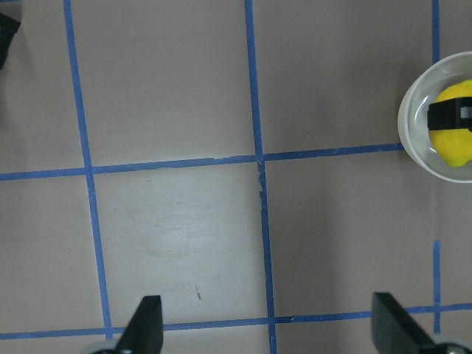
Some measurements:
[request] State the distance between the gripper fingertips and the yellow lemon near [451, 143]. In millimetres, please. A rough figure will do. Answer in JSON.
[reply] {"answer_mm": 368}
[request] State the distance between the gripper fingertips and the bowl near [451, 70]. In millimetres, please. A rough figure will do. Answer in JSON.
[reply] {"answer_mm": 411}
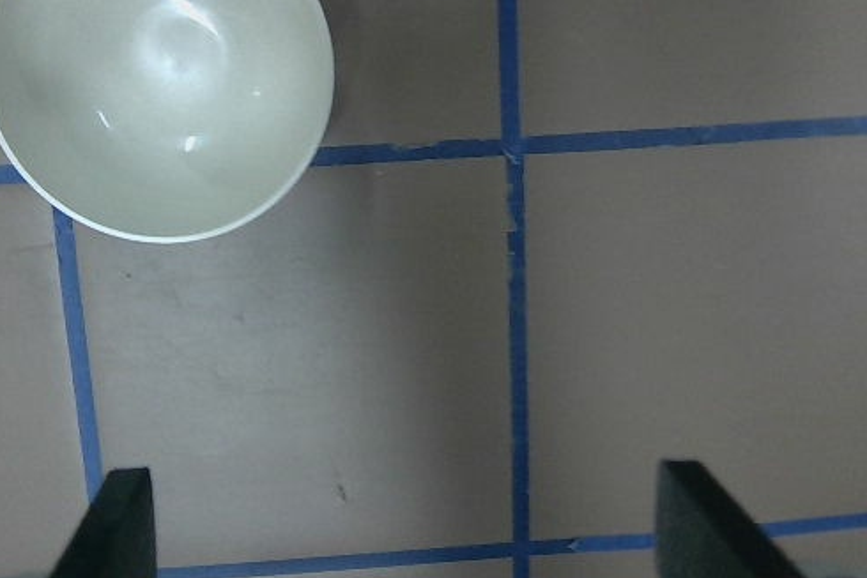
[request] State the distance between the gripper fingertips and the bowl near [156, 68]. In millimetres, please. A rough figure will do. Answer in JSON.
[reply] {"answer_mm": 299}
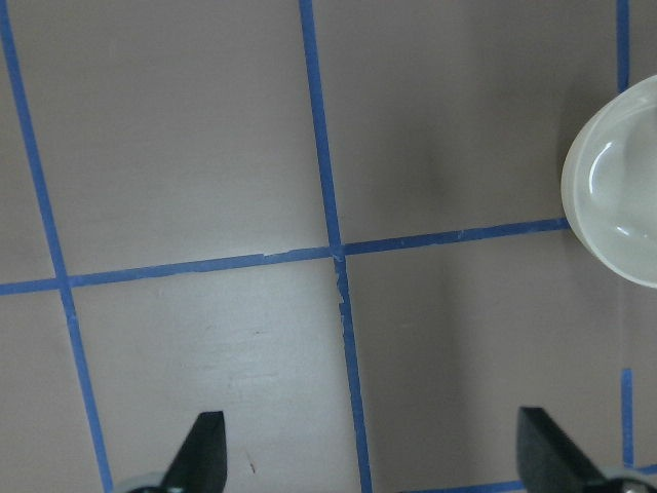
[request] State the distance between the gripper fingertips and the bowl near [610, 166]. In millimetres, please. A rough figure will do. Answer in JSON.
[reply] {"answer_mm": 339}
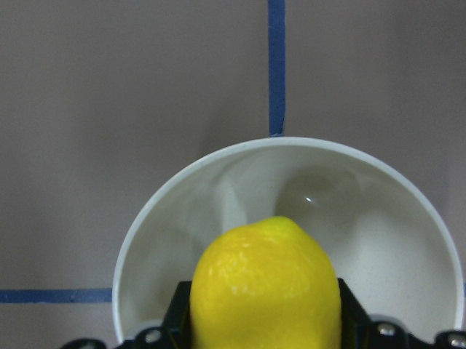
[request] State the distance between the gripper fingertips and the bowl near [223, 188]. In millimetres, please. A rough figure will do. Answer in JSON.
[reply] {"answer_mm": 70}
